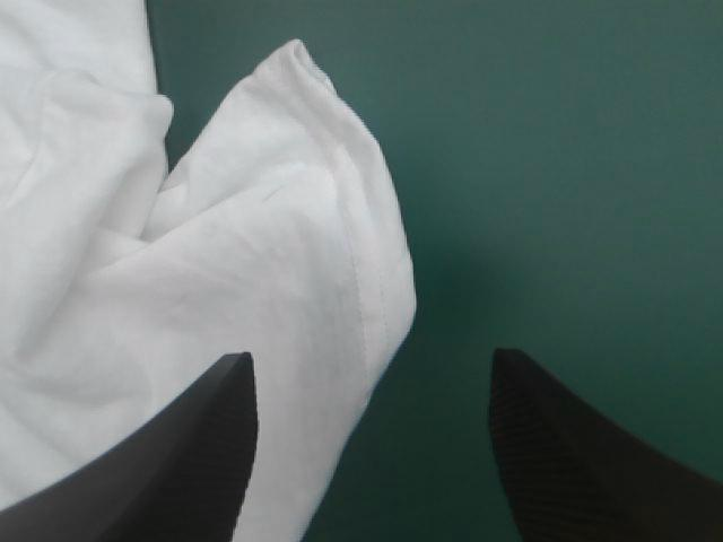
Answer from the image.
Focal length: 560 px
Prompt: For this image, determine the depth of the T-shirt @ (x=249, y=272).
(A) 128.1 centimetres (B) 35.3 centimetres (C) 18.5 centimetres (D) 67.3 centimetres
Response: C

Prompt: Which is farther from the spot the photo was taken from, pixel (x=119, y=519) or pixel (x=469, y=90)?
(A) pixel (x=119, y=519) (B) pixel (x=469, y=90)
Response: B

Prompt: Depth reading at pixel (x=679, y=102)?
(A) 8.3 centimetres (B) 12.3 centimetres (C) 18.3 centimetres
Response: C

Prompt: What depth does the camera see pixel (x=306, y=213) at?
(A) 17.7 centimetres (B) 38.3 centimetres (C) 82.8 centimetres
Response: A

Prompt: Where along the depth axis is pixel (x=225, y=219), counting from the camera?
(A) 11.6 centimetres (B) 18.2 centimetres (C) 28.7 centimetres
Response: B

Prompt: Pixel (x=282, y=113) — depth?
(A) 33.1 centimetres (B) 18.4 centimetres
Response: B

